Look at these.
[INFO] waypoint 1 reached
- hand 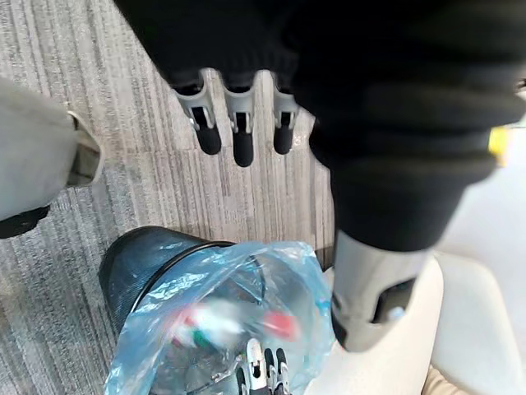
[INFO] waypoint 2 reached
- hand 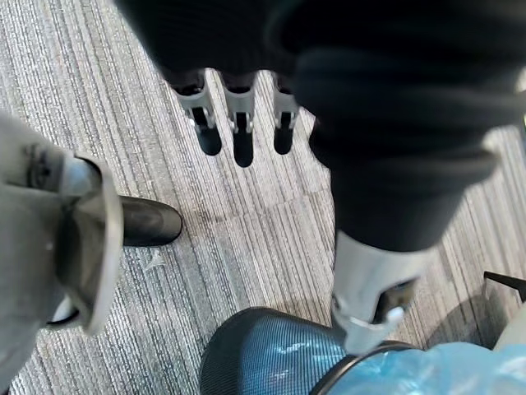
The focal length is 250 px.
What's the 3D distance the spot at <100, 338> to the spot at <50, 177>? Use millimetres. 315 millimeters
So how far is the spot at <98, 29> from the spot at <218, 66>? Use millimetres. 429 millimeters
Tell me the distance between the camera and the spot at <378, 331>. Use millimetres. 72 millimeters
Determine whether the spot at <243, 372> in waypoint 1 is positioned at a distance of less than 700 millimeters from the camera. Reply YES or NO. YES
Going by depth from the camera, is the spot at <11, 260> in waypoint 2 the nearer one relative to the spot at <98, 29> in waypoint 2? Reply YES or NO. YES
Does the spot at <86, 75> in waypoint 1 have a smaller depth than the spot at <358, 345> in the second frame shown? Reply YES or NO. NO
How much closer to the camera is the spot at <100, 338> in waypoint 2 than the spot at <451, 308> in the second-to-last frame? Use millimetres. 470 millimeters
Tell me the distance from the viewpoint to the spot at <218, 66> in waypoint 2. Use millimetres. 67 millimeters
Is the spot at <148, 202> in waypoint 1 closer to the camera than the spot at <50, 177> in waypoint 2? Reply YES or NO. NO
